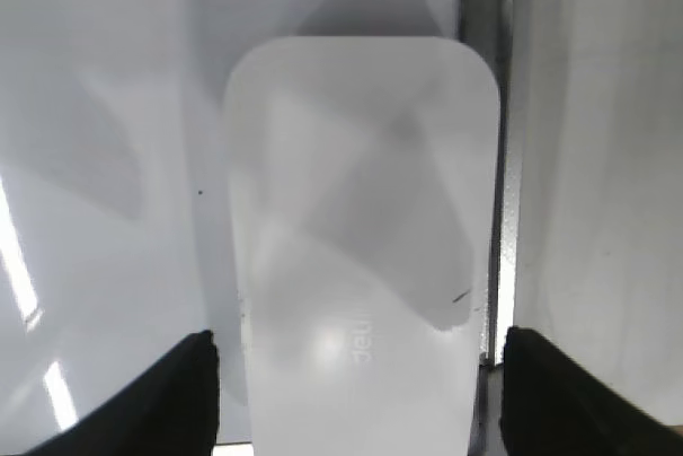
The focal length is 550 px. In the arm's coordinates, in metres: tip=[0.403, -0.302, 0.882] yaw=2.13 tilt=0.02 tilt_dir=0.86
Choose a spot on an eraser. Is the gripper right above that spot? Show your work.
Eraser: at (361, 265)
Where the gripper would land: (355, 299)
Gap right in the picture ≈ 0.001 m
Gap up in the picture ≈ 0.009 m
Picture right, in the arm's axes = (cos(yaw), sin(yaw)) = (cos(2.13), sin(2.13)) = (-0.531, 0.848)
Picture up, in the arm's axes = (-sin(yaw), cos(yaw)) = (-0.848, -0.531)
Move = gap right × picture right + gap up × picture up = 0.001 × (-0.531, 0.848) + 0.009 × (-0.848, -0.531) = (-0.008, -0.004) m
Goal = tip + move = (0.403, -0.302) + (-0.008, -0.004) = (0.395, -0.306) m
Distance to move = √((-0.008)² + (-0.004)²) = 0.009 m
Lined up (within 0.02 m)? 0.009 < 0.02, so yes
